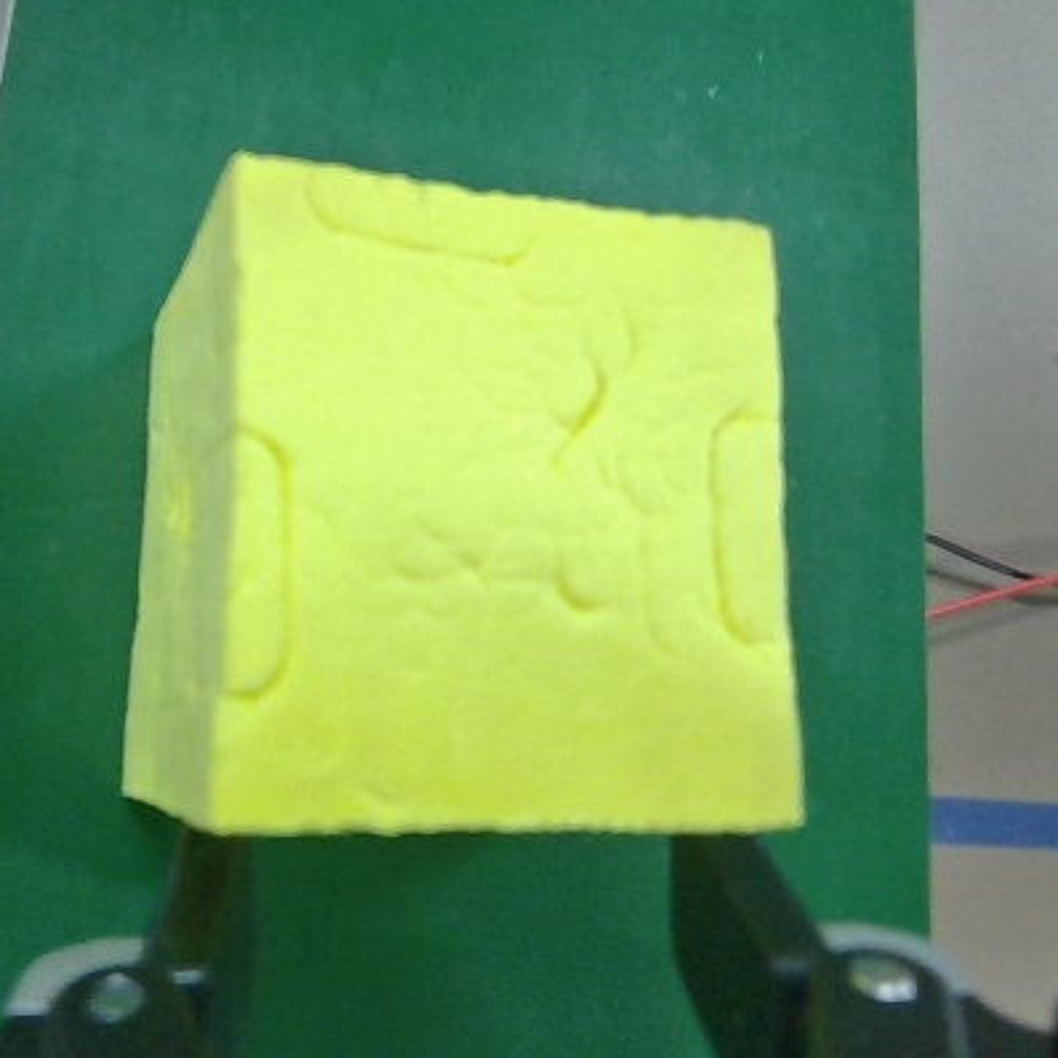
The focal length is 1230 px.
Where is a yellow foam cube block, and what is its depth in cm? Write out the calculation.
Location: (467, 502)
Opposite edges: (463, 190), (463, 830)
Span in pixels = 830 − 190 = 640 px
Real span ≈ 6.1 cm
Depth = focal length × real span / span in pixels = 1230 × 6.1 / 640 = 11.7 cm
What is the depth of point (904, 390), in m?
0.20
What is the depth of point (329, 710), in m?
0.11
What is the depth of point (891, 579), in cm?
19.1
